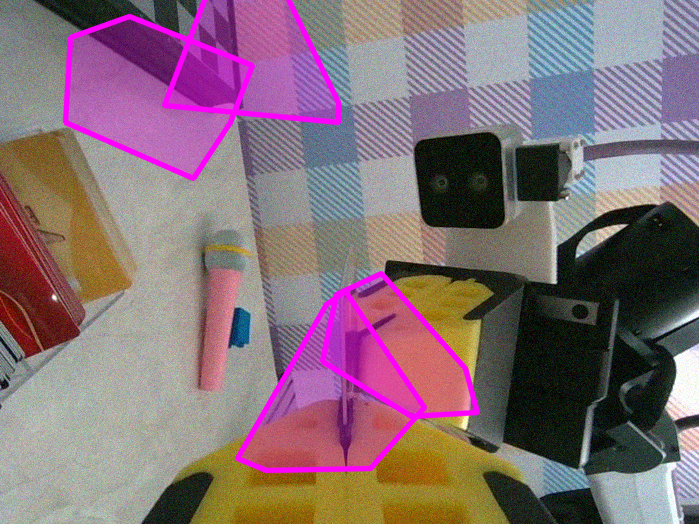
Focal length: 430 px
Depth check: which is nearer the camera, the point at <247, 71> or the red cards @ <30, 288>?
the red cards @ <30, 288>

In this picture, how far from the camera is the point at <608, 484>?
approximately 0.301 m

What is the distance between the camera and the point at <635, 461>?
approximately 0.245 m

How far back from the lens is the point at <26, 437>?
approximately 0.256 m

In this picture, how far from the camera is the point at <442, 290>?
approximately 0.160 m

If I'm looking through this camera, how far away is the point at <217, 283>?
approximately 0.473 m

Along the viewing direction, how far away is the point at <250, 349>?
approximately 0.604 m

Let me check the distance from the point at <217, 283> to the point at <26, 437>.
approximately 0.238 m

